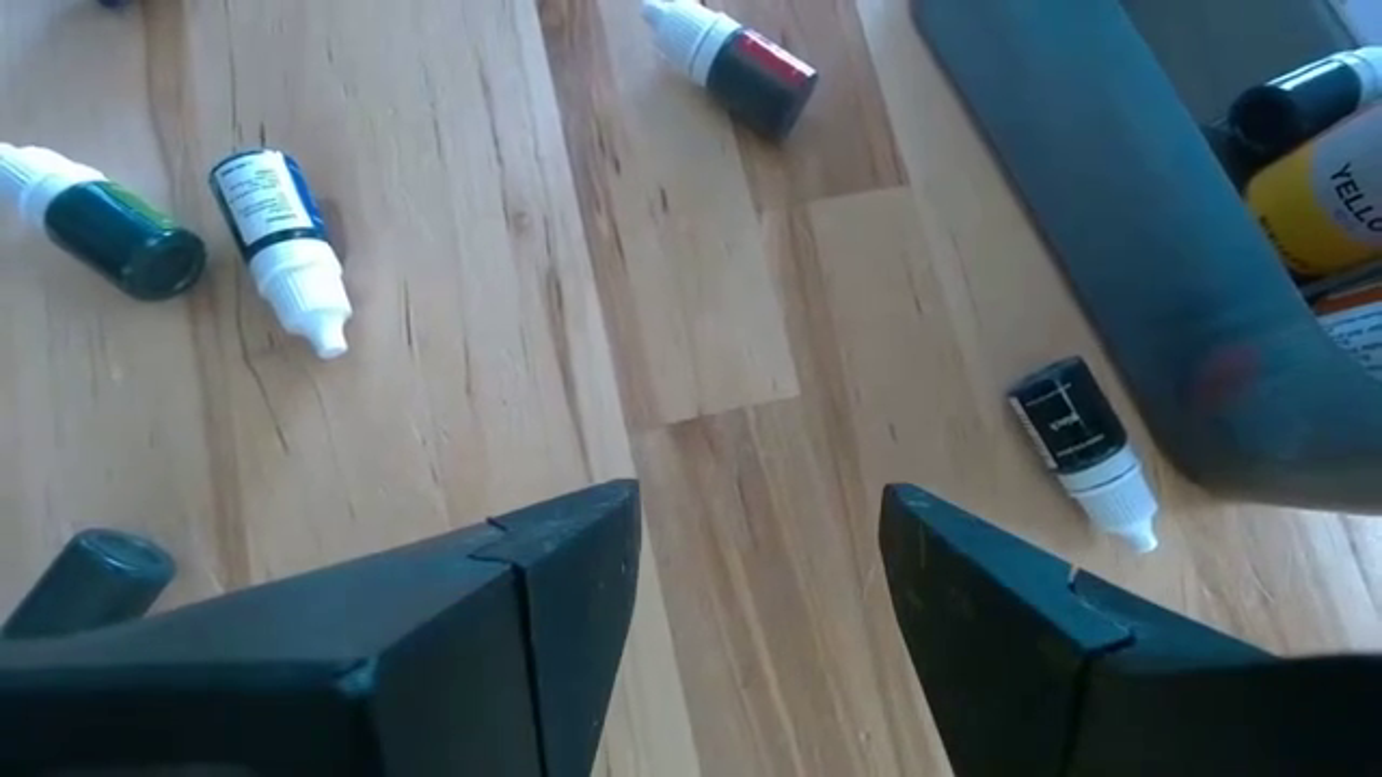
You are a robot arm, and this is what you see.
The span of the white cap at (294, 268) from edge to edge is 0.6 in.
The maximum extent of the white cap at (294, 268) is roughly 1.1 in.
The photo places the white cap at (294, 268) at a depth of 6.1 in.
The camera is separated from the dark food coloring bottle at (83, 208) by 5.9 in.
